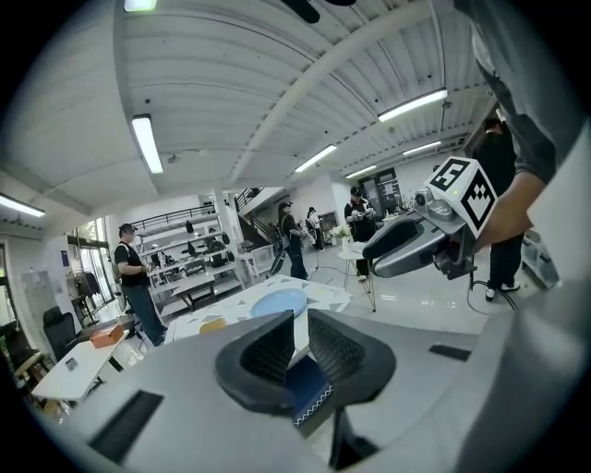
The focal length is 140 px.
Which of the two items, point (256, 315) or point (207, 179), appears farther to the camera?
point (207, 179)

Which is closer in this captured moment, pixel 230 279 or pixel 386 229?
pixel 386 229

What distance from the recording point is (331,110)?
1818 mm

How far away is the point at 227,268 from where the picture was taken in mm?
3113

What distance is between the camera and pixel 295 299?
1.890 feet

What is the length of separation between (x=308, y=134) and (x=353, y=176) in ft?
9.156

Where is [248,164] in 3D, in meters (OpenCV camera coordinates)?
(-1.199, -1.772, 3.074)

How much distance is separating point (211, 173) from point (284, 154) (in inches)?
73.35

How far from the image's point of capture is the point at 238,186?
12.037ft

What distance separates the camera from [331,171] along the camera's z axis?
4.383 metres

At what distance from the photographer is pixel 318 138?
103.21 inches

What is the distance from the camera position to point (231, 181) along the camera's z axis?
353.2cm

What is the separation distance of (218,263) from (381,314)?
377.4 cm

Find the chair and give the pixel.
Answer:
[309, 388]

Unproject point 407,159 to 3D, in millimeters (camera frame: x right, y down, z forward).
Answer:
(3795, -2693, 3684)

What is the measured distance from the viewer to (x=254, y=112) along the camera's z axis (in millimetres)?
1586

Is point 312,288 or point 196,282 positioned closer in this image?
point 312,288

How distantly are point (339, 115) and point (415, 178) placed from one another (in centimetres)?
383.4
